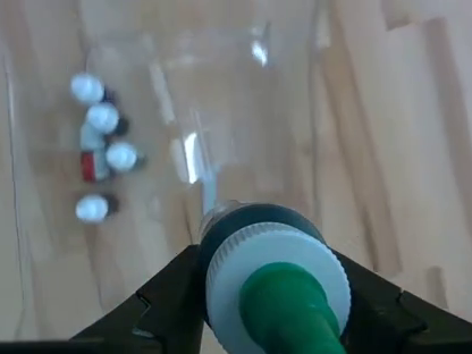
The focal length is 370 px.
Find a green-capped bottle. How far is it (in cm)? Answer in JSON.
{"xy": [277, 306], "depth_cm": 6.7}
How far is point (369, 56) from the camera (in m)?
0.278
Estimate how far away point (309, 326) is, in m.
0.061
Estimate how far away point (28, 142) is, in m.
0.286
